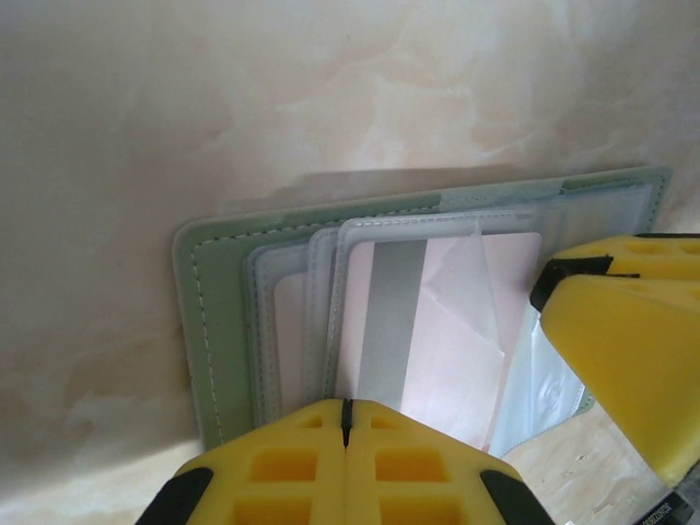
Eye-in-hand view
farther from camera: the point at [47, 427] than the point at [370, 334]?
nope
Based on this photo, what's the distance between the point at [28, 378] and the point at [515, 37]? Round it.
Somewhere around 0.12 m.
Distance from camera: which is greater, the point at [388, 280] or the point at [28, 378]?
The point at [388, 280], by depth.
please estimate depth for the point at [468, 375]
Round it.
That's 0.13 m.
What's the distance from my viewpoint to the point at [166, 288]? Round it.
0.08 m or so.
